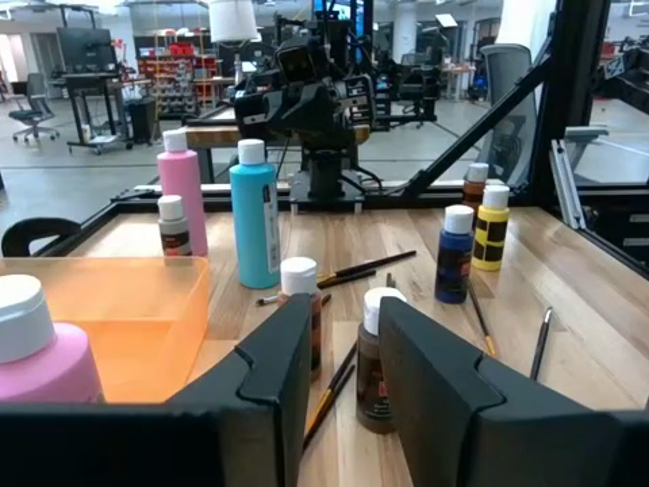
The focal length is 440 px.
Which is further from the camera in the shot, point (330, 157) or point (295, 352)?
point (330, 157)

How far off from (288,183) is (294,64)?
0.885 feet

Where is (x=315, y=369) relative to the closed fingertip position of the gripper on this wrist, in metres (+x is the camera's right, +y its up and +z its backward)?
(-0.013, -0.074, -0.216)

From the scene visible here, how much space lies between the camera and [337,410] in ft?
0.95

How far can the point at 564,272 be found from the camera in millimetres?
461

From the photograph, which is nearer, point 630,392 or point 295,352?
point 295,352

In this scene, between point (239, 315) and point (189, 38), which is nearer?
point (239, 315)

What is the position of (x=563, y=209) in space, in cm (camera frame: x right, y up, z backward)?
(33.3, 4.8, -62.3)

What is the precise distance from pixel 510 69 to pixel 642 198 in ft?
2.13

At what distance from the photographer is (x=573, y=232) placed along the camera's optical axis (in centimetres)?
56.1

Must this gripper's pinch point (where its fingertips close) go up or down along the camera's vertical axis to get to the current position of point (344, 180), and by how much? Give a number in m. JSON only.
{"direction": "up", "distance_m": 0.120}

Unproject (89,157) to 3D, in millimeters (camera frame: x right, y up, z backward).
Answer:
(-2046, 748, -3723)

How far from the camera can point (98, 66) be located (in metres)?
3.73

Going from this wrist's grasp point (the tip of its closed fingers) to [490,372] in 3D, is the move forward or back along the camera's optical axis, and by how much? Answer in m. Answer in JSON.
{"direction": "back", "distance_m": 0.042}

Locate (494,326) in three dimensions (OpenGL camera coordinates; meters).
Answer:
(0.144, -0.071, -0.377)

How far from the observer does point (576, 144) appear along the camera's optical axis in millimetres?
707

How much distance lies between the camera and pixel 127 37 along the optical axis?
3.78 metres

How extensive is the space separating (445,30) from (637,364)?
3.91 meters

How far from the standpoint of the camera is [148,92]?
3.82 meters

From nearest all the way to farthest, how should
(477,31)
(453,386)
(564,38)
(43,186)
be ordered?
(453,386) < (564,38) < (43,186) < (477,31)

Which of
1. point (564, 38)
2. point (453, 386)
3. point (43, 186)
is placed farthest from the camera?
point (43, 186)

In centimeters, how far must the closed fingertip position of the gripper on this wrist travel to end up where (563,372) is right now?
28.4

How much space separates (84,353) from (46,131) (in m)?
4.78

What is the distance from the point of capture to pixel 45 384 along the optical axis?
0.17 metres

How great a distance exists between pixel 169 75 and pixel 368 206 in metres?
3.69

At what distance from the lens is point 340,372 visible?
1.050 feet

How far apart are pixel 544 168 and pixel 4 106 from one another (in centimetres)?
500.1
